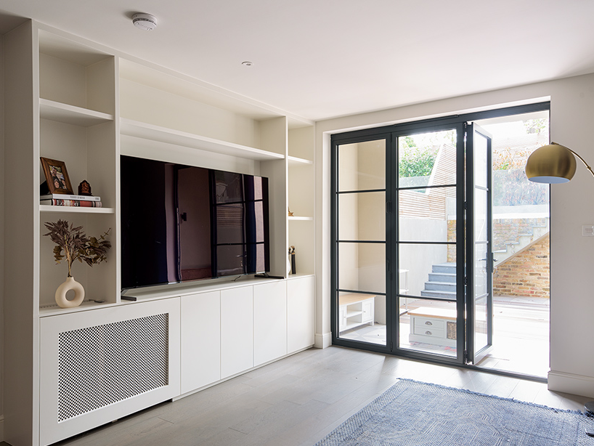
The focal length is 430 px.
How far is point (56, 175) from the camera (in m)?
2.686
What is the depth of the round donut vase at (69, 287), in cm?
265.8
